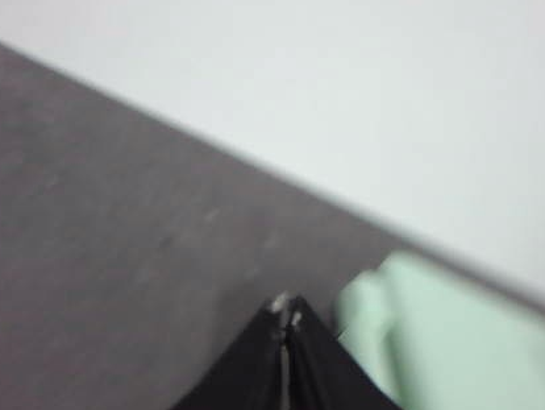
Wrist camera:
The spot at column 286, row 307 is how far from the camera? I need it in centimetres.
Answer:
approx. 12.5 centimetres
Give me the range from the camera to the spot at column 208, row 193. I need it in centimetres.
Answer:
approx. 60.3 centimetres
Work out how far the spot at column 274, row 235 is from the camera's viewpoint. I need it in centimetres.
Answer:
approx. 58.6 centimetres
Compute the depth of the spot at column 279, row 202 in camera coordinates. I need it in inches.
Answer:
approx. 26.4 inches
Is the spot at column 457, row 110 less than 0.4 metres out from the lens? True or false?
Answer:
false
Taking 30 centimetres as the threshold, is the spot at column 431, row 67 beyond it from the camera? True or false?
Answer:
true
